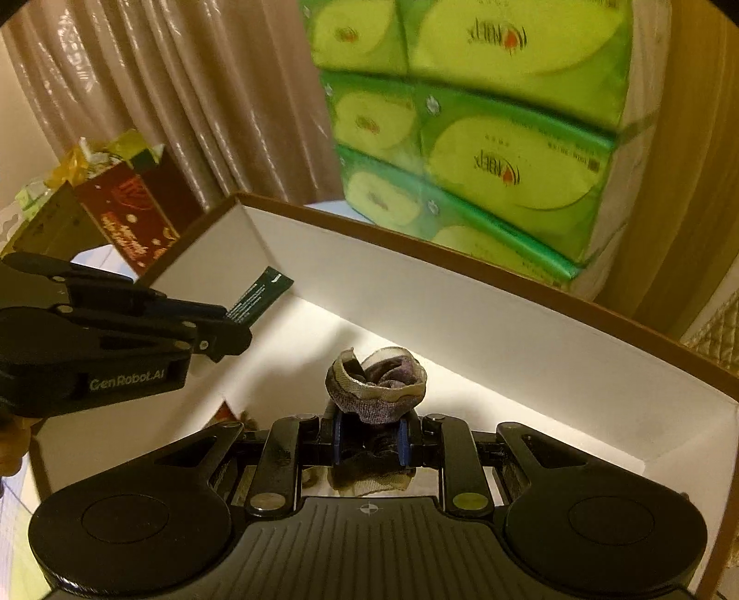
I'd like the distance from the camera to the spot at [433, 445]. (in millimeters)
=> 94 mm
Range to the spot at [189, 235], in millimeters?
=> 216 mm
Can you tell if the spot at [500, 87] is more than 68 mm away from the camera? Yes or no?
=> yes
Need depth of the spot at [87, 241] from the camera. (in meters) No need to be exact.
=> 0.98 m
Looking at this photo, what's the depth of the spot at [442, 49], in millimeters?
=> 143 mm
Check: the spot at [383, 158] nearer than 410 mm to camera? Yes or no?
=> yes
